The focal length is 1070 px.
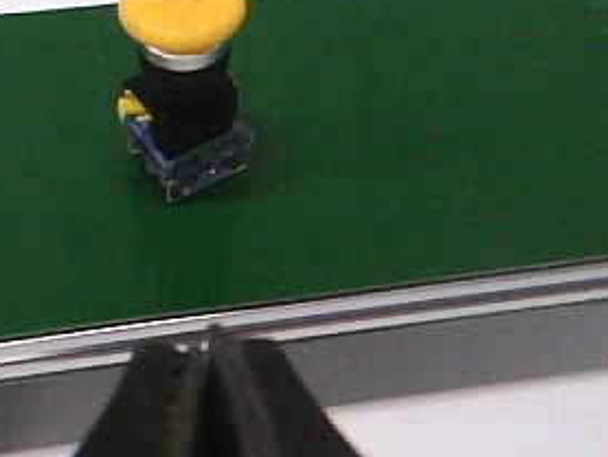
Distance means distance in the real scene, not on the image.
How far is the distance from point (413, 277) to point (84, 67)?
0.15 metres

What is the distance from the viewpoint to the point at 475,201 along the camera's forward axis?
0.37 metres

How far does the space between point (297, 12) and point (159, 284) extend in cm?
13.8

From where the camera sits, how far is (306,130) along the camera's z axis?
38.4 cm

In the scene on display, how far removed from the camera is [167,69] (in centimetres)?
31.5

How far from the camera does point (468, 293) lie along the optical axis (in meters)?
0.35

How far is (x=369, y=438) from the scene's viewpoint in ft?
1.29

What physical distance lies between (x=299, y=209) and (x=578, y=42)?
136 mm

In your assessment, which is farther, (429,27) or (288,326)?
(429,27)

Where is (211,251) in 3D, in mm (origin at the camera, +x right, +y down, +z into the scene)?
(-30, 8, 350)

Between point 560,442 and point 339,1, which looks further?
point 339,1

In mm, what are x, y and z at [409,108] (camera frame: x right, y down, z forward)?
(38, -44, 394)

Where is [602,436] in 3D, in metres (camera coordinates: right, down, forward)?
(0.104, 0.073, 0.400)

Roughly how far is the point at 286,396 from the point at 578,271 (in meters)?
0.27

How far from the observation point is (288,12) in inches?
16.59

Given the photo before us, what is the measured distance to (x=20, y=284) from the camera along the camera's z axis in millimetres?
337

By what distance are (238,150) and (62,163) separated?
0.06 metres

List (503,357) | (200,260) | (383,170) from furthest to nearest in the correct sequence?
(503,357), (383,170), (200,260)

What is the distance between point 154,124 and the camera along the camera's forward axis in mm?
338

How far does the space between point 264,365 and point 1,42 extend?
0.32 m

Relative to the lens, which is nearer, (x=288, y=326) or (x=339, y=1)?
(x=288, y=326)

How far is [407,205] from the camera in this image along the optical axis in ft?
1.20

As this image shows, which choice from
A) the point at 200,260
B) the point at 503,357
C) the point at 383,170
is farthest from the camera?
the point at 503,357
